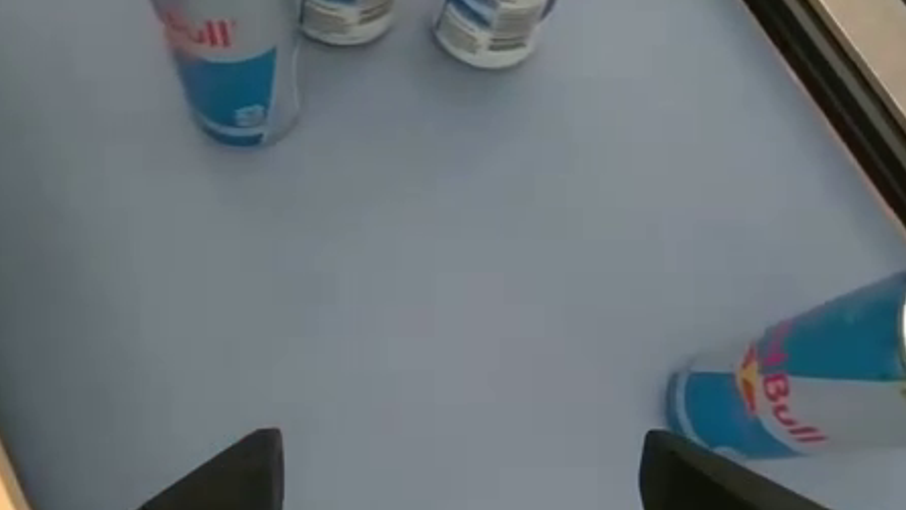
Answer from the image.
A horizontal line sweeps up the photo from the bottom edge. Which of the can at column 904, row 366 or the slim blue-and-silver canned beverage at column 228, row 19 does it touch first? The can.
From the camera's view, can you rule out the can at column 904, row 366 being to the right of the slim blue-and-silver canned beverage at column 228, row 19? No.
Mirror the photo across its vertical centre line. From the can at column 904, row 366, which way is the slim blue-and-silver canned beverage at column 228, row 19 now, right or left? Right.
